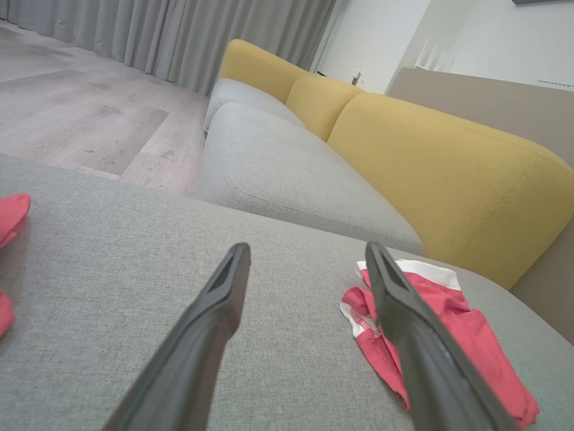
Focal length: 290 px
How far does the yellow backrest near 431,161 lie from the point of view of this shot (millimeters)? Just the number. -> 881
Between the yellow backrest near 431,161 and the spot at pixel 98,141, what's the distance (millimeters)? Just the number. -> 1306
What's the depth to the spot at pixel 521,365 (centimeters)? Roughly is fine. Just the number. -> 31
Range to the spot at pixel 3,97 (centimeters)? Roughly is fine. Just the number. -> 129
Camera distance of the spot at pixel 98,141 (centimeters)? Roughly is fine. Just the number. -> 128
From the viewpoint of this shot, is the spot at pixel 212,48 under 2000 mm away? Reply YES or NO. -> NO
